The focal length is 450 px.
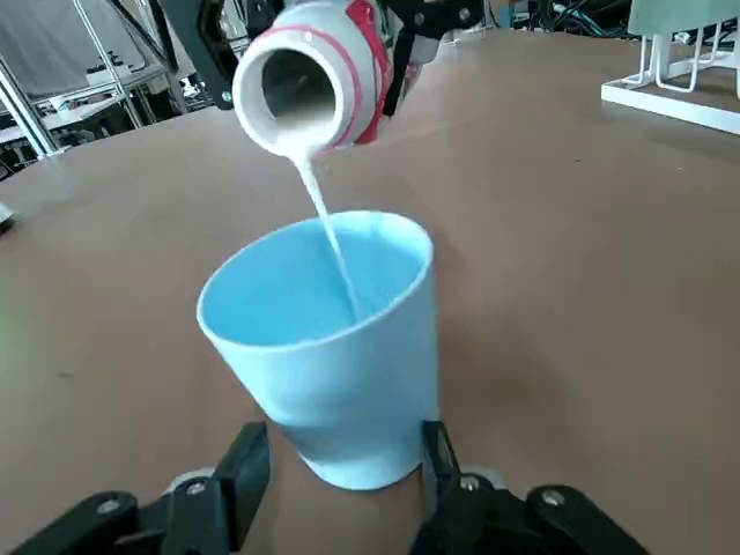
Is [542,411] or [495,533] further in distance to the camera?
[542,411]

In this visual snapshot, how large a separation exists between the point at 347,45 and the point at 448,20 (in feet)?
0.328

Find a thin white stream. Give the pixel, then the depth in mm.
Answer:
[330,232], 164 mm

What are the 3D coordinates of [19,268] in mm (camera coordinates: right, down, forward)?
(-363, -11, 457)

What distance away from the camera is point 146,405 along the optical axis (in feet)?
0.770

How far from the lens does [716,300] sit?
0.203 metres

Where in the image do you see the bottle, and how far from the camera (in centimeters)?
(312, 88), 15.0 centimeters

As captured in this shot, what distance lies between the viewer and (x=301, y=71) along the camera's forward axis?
14.8 centimetres

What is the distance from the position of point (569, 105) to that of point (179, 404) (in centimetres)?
47.4

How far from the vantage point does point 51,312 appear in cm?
35.3

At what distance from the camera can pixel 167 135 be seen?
907 mm

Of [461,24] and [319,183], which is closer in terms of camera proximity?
[461,24]

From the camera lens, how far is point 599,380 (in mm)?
182

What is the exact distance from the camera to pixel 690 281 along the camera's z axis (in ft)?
0.710

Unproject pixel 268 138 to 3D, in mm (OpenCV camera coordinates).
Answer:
(-33, -46, 145)

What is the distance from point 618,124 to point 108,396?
17.86 inches

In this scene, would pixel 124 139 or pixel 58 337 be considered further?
pixel 124 139

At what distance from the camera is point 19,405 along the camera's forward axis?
0.261m

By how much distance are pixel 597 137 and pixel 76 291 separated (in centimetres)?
46.8
